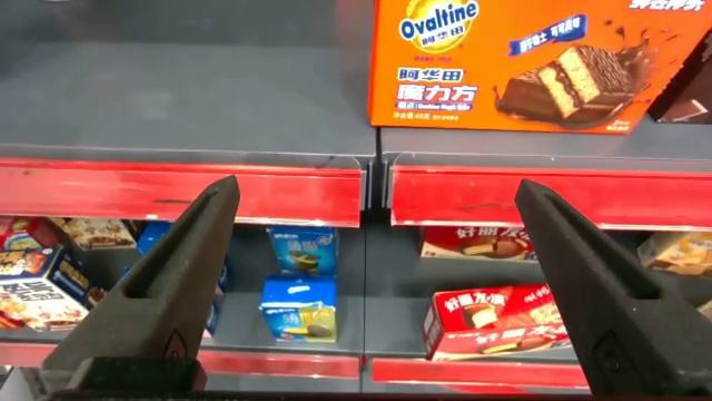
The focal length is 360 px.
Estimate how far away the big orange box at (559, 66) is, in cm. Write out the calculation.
Actual span ≈ 17.3 cm
Edge pixels: (372, 66), (680, 66)
Apparent span = 680 − 372 = 308 px
Distance = focal length × actual span ÷ apparent span = 360 × 17.3 ÷ 308 = 20.2 cm
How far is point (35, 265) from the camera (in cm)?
47.5
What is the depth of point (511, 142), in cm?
23.8
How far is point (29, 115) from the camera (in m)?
0.260
